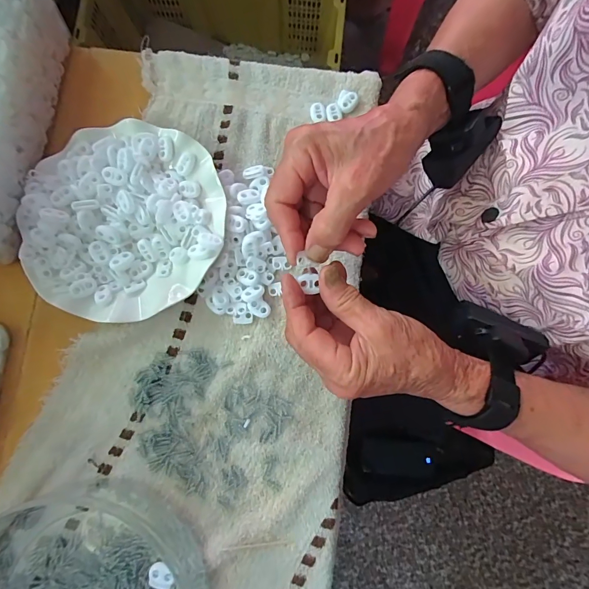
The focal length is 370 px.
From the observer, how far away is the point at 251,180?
35.7 centimetres

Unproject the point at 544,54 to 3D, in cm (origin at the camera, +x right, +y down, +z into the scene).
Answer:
(17.9, -17.2, 26.7)

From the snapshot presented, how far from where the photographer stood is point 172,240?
1.113ft

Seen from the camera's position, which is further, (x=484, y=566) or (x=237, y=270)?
(x=484, y=566)

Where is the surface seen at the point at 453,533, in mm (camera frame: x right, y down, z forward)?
(338, 508, 787)

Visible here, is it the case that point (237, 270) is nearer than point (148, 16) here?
Yes

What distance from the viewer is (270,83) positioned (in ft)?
1.24

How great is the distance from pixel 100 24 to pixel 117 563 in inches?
34.66

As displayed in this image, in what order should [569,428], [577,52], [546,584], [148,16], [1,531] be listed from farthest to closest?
1. [148,16]
2. [546,584]
3. [1,531]
4. [569,428]
5. [577,52]

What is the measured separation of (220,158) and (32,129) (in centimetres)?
17.2

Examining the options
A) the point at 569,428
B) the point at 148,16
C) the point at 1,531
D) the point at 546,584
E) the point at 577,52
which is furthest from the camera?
the point at 148,16

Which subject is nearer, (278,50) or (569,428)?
(569,428)

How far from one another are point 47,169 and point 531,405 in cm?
45.1

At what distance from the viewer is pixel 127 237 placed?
13.51 inches

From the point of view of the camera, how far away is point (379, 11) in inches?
35.48

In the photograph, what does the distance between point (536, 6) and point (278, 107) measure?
0.23m

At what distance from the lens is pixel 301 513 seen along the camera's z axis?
0.32m

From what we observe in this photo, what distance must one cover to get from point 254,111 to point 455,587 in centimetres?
96.2

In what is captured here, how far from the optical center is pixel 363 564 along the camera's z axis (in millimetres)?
776

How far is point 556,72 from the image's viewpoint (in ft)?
0.86

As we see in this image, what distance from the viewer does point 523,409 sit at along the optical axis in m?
0.27

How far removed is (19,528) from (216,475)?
171 millimetres

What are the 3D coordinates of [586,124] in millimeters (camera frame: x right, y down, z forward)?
(211, -123, 267)
